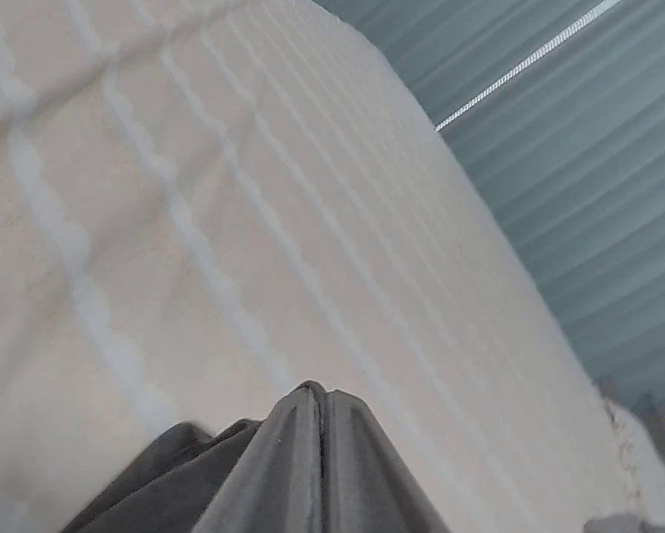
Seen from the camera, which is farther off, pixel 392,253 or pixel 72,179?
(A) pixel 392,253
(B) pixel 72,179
(A) pixel 392,253
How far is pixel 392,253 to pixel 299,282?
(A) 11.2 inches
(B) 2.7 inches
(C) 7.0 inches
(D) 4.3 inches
(C) 7.0 inches
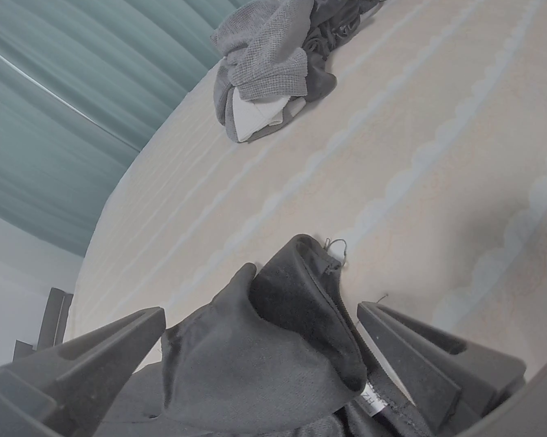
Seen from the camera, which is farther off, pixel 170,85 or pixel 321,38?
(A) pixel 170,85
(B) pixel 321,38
(A) pixel 170,85
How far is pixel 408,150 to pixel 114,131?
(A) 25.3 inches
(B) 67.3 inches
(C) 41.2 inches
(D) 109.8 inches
(B) 67.3 inches
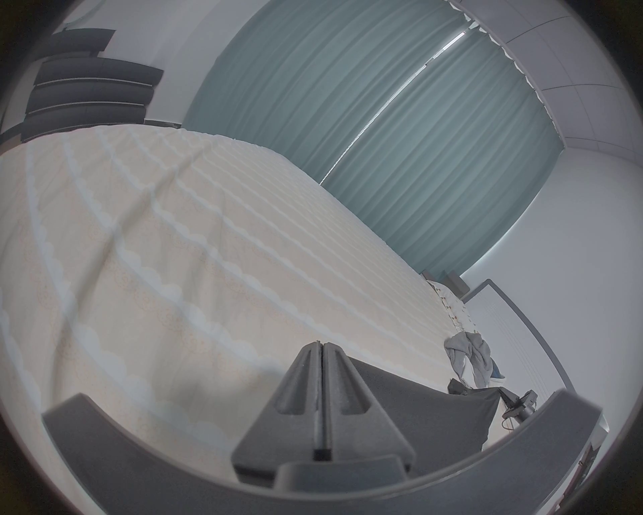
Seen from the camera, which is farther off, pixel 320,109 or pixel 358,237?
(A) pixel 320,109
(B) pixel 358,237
(A) pixel 320,109
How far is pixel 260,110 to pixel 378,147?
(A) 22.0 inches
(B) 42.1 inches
(B) 42.1 inches
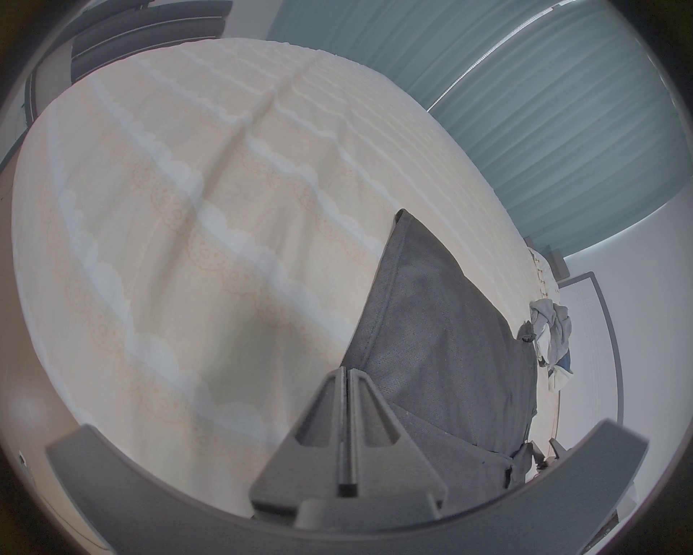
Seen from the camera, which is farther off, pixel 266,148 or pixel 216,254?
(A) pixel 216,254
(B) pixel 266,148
(B) pixel 266,148
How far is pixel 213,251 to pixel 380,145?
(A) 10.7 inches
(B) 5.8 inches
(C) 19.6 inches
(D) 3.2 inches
(A) 10.7 inches
